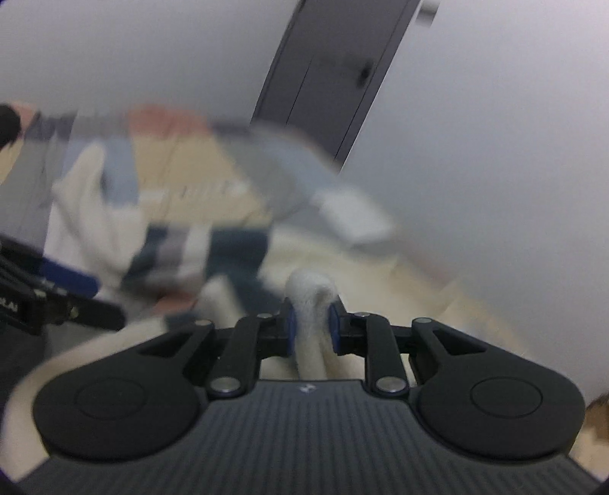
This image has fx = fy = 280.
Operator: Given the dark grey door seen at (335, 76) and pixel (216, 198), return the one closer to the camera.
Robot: pixel (216, 198)
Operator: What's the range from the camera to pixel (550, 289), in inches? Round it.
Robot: 31 inches
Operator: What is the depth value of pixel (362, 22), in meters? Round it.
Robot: 1.26 meters
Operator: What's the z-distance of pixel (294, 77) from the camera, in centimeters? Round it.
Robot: 175 centimeters
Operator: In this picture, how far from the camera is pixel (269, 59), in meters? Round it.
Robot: 1.77 meters
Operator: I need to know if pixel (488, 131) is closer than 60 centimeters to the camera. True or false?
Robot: false
